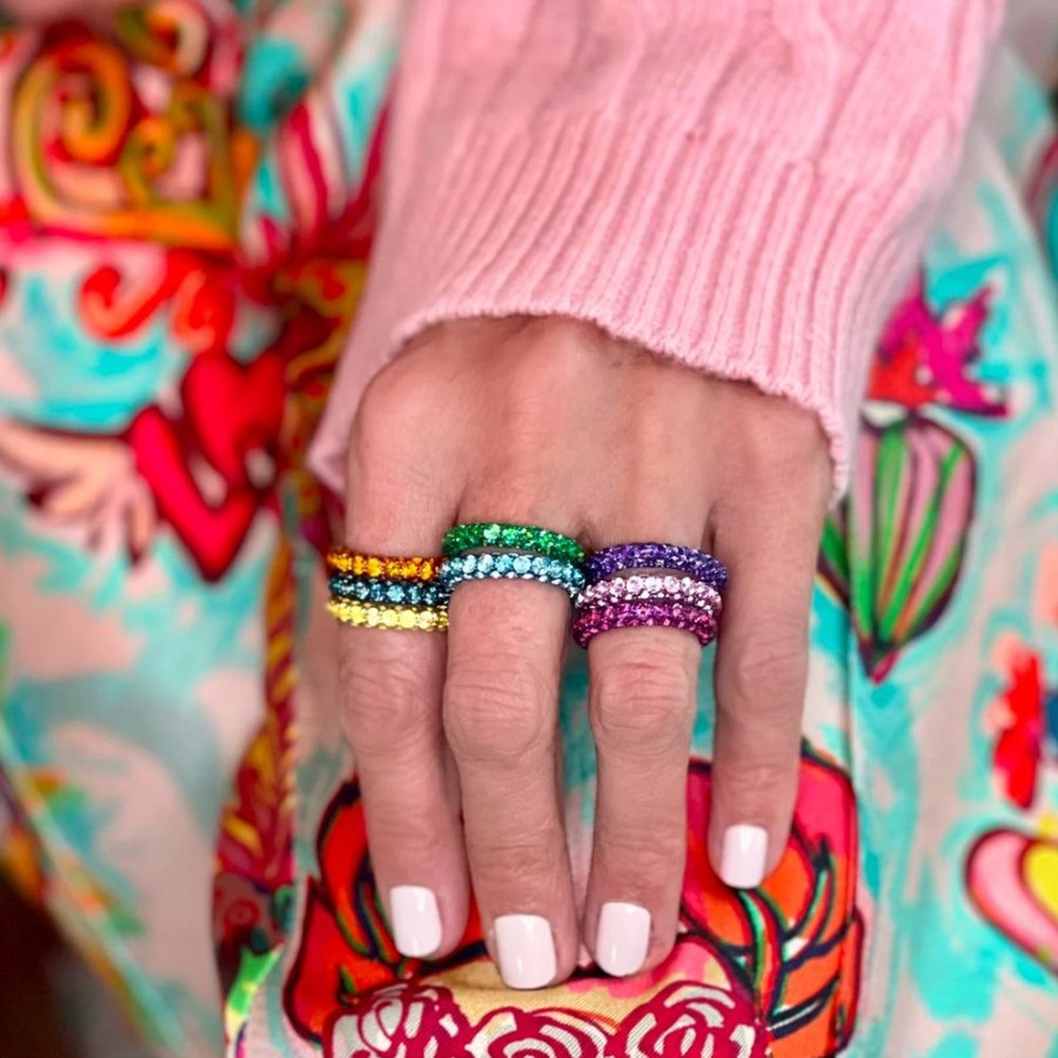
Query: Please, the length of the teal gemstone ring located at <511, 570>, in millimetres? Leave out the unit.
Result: 23
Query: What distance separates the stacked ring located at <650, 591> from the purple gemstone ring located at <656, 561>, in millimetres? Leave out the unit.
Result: 6
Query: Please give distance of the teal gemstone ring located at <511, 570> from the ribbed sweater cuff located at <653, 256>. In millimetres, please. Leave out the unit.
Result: 62
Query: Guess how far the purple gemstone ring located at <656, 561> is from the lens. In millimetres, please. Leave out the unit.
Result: 287
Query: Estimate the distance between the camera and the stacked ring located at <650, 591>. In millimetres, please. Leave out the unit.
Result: 284
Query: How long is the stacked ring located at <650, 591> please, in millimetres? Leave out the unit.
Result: 24
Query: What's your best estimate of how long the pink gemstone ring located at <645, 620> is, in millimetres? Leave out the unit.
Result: 22
